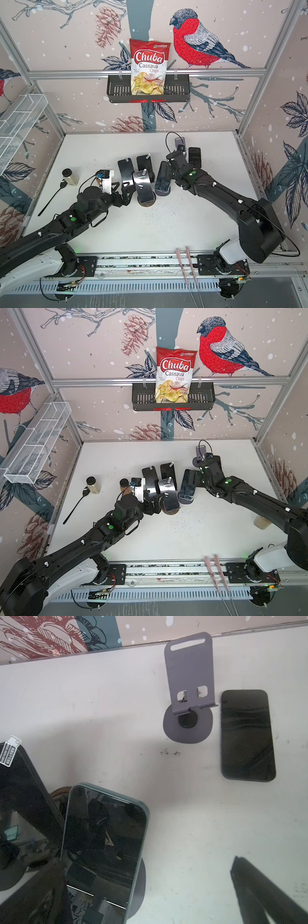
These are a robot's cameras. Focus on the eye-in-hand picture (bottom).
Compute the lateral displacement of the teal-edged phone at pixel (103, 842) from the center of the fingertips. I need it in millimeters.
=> left 37 millimeters
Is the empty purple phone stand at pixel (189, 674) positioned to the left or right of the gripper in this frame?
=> right
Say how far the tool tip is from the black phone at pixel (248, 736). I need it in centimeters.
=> 25.0 centimeters
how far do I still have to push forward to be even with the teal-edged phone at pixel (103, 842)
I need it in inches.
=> 1.6 inches
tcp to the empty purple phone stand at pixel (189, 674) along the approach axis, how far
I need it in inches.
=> 7.4 inches
